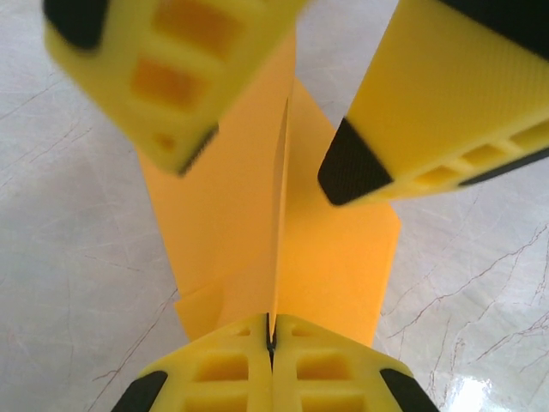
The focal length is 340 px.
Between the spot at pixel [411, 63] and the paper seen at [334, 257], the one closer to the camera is the spot at pixel [411, 63].
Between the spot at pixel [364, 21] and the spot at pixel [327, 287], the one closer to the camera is the spot at pixel [327, 287].
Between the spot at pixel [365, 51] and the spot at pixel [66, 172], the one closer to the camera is the spot at pixel [66, 172].
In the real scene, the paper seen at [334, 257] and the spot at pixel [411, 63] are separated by 81 millimetres, point to point.
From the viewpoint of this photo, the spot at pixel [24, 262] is 125 millimetres away.
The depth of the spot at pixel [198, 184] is 148 millimetres.
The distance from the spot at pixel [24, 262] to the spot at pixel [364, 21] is 234 millimetres.
